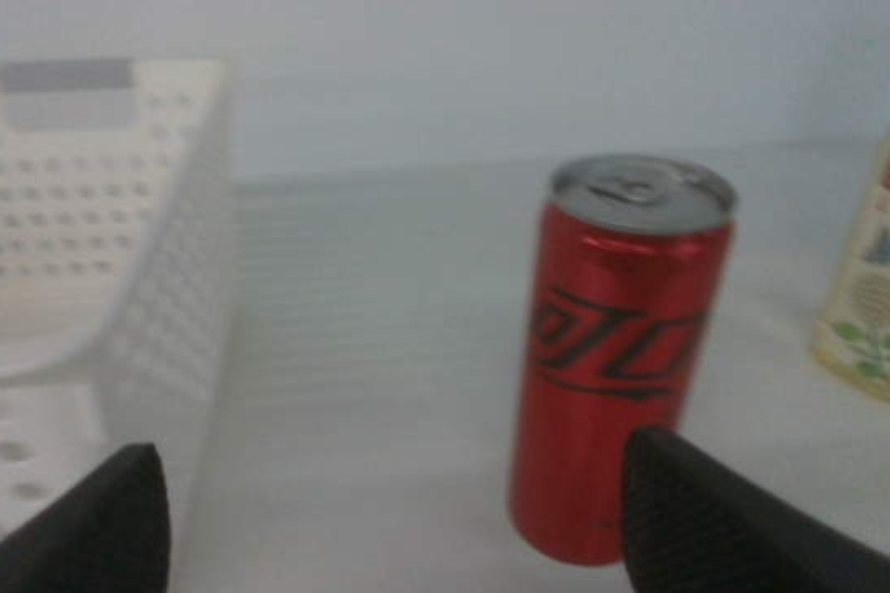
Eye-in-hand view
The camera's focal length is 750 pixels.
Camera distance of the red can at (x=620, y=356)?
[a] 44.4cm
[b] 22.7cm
b
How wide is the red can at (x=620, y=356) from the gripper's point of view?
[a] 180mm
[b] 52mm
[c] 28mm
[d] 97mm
b
